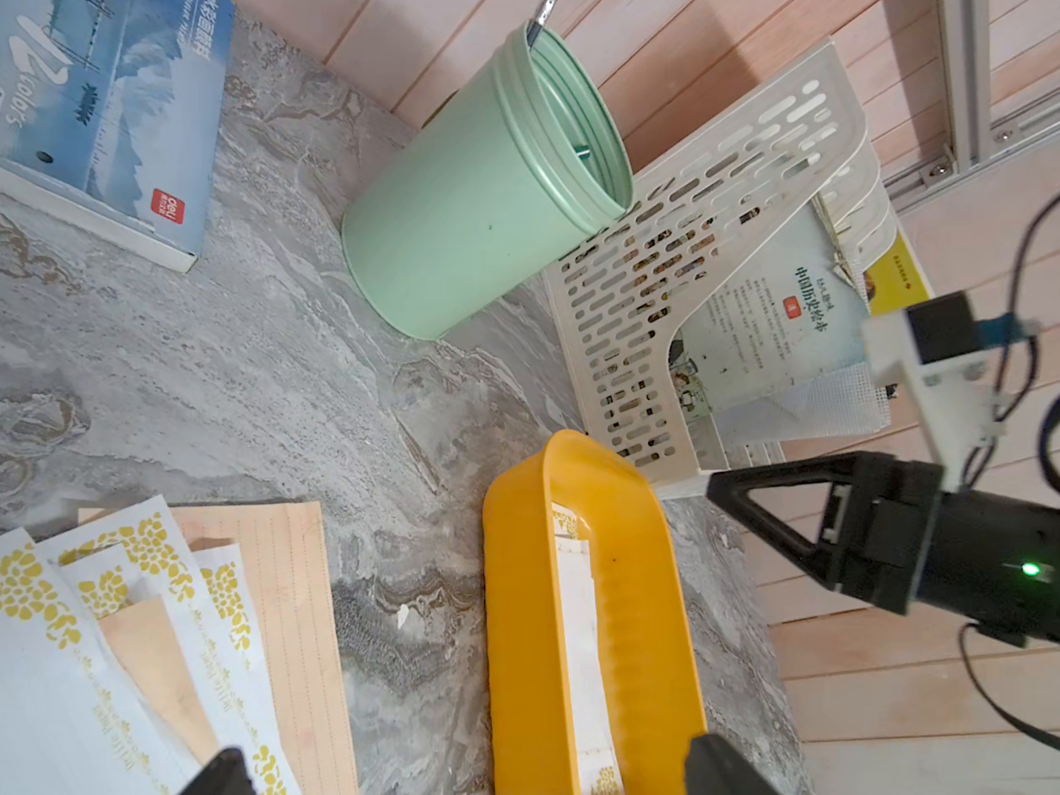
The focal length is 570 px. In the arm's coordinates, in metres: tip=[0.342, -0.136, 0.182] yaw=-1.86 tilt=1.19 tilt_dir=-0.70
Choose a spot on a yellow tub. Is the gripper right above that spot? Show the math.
Yellow tub: pixel (522, 645)
Going straight down, the gripper lands at: (136, 788)
Error right in the image ≈ 0.166 m
Error up in the image ≈ 0.066 m
Image right, in the arm's axes = (cos(yaw), sin(yaw)) = (cos(-1.86), sin(-1.86)) = (-0.285, -0.958)
Image up, in the arm's axes = (-sin(yaw), cos(yaw)) = (0.958, -0.285)
Move = error right × image right + error up × image up = 0.166 × (-0.285, -0.958) + 0.066 × (0.958, -0.285) = (0.016, -0.178) m
Target = tip + move = (0.342, -0.136) + (0.016, -0.178) = (0.358, -0.314) m
Distance to move = √(0.016² + (-0.178)²) = 0.179 m
Lined up (within 0.02 m)? 0.179 ≥ 0.02, so no
